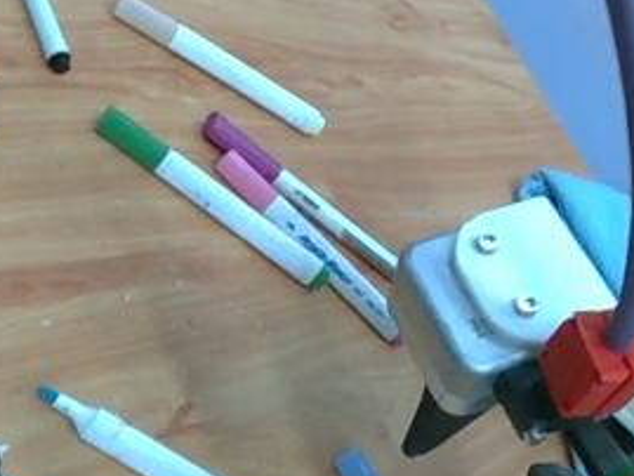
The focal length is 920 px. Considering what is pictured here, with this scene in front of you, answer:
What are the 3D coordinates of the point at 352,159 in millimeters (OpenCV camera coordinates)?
(18, -42, 516)

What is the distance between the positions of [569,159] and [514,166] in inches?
3.86

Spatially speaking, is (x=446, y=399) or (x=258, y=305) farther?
(x=258, y=305)

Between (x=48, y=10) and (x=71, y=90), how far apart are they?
0.035 meters

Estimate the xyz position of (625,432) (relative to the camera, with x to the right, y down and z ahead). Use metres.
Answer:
(0.085, 0.054, 0.255)

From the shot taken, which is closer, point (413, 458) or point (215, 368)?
point (215, 368)

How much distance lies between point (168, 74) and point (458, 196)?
212 millimetres

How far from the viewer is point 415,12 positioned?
68.8 cm

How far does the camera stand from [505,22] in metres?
0.854

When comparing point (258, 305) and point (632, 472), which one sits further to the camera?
point (258, 305)

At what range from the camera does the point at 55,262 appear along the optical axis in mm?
333

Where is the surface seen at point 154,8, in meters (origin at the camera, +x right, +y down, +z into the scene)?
(-0.081, -0.112, 0.466)

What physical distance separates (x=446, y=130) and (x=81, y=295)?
1.127 feet

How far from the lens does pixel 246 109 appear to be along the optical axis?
47.2 centimetres

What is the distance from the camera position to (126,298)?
0.347 meters

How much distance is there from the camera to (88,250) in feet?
1.138

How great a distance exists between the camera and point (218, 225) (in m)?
0.408

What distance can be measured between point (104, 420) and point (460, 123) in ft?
1.319

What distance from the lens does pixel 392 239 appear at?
500 millimetres

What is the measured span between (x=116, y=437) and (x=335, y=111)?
28.2 cm

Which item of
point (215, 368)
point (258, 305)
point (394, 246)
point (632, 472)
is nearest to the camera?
point (632, 472)

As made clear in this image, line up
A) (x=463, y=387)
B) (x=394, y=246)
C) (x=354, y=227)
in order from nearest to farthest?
1. (x=463, y=387)
2. (x=354, y=227)
3. (x=394, y=246)

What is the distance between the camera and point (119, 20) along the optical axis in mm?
441
